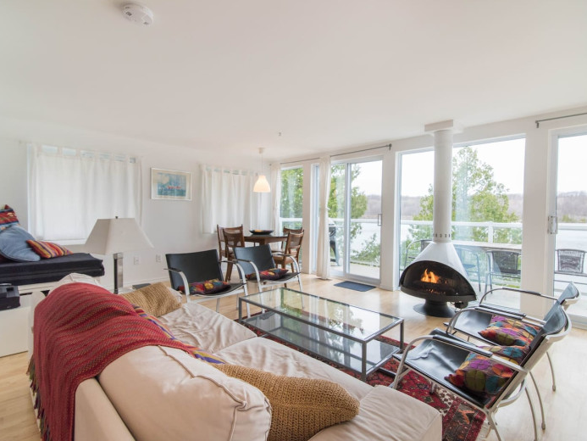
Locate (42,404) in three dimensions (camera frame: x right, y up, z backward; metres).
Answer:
(-1.06, -0.78, -1.33)

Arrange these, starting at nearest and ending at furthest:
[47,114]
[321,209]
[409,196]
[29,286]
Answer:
[29,286], [47,114], [409,196], [321,209]

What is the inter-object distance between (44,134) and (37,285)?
2.06 metres

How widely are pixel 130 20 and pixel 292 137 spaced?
2.73 meters

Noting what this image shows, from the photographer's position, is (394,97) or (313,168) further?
(313,168)

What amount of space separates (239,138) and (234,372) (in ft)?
12.8

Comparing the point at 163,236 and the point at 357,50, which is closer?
the point at 357,50

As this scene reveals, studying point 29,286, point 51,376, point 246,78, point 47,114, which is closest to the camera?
point 51,376

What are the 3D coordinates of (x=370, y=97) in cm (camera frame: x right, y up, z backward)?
(74, 116, -278)

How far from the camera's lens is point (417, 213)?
14.0 ft

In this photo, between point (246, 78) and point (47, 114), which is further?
point (47, 114)

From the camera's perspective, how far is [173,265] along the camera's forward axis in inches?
122

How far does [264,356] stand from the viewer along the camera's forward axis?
159 centimetres

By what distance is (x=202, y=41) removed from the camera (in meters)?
1.96

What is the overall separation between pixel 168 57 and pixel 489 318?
3075mm

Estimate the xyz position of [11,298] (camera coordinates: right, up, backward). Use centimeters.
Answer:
(-226, -62, -253)

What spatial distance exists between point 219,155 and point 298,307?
375cm

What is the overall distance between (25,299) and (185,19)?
2.74m

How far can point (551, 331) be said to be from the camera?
1.42m

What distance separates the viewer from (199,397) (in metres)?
0.66

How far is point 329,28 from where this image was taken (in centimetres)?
176

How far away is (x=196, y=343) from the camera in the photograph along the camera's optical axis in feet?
5.82

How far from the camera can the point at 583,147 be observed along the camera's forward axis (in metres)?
2.97
